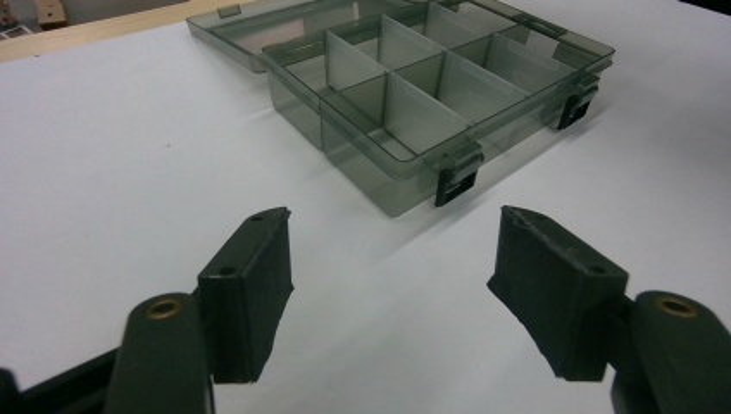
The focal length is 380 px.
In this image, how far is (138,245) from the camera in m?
0.18

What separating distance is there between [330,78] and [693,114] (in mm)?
280

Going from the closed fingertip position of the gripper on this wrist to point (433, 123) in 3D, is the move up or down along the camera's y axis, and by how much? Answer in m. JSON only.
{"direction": "up", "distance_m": 0.054}

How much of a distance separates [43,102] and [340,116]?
8.44 inches

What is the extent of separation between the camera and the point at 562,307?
7.4cm

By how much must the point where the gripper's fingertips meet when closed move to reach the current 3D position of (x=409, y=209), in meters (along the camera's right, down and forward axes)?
(0.014, -0.006, 0.091)

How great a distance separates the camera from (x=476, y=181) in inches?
8.74

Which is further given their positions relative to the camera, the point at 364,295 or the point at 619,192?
the point at 619,192

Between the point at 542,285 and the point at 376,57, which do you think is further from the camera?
the point at 376,57

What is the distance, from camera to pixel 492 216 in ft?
0.67

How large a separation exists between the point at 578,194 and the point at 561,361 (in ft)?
0.58

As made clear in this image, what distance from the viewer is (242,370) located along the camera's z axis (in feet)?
0.24

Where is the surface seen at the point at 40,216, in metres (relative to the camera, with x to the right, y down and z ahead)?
(-0.164, 0.005, 0.188)

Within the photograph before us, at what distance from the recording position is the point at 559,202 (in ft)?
0.71

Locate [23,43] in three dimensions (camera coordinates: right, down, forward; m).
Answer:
(-0.312, -0.149, 0.339)

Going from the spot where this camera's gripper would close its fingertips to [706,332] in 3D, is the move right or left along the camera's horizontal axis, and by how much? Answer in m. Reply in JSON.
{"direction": "right", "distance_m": 0.044}

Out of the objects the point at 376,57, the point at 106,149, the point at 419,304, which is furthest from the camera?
the point at 376,57

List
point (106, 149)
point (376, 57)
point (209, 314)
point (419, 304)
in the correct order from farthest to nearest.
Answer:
point (376, 57), point (106, 149), point (419, 304), point (209, 314)

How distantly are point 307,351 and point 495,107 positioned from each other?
17.3cm

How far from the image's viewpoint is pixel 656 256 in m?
0.19

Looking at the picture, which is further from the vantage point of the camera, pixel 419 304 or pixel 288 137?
pixel 288 137

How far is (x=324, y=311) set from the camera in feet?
0.53

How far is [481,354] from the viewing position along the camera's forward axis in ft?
0.51

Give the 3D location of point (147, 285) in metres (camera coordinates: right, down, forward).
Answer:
(-0.097, 0.035, 0.166)

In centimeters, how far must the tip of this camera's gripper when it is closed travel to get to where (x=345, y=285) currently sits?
6.8

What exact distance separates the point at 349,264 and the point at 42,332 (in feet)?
0.42
